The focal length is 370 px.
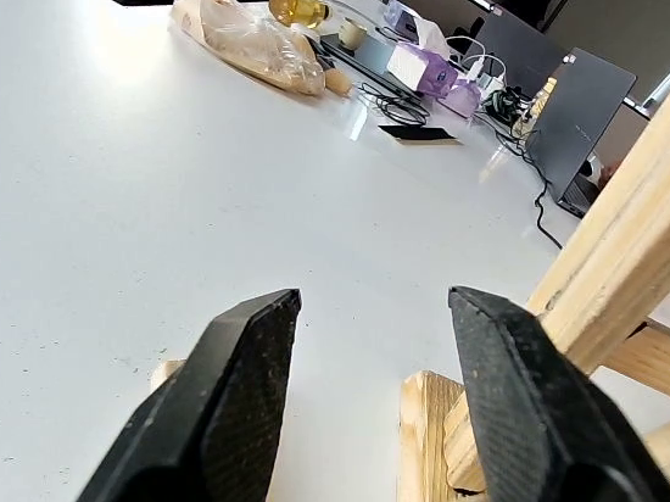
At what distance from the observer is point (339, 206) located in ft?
1.208

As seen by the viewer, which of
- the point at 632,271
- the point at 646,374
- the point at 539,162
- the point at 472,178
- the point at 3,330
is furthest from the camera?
the point at 539,162

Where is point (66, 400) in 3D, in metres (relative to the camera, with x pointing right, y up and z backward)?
(-0.115, -0.064, -0.165)

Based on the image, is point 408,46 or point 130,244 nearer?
point 130,244

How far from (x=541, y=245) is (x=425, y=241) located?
25.0 cm

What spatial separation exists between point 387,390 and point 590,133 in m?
0.668

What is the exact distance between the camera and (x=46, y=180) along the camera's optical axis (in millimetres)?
246

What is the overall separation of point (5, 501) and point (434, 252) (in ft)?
1.141

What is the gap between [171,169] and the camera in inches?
11.84

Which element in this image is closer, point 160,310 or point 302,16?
point 160,310

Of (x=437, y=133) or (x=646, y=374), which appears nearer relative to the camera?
(x=646, y=374)

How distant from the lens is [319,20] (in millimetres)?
788

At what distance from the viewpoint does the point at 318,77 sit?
0.550 metres

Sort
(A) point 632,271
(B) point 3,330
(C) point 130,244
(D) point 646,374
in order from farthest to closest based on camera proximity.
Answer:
(C) point 130,244 → (B) point 3,330 → (D) point 646,374 → (A) point 632,271

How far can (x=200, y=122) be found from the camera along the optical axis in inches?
14.50

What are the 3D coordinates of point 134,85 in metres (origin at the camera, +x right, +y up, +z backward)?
(-0.182, 0.150, -0.365)

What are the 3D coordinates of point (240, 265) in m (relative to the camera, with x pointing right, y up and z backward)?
(-0.064, -0.010, -0.260)

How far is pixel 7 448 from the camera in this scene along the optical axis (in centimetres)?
14.6

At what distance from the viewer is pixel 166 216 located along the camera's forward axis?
0.265 meters

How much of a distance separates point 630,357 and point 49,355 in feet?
0.805

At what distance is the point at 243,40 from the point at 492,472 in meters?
0.541

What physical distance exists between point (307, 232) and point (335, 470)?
0.609 feet

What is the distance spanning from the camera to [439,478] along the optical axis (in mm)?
177
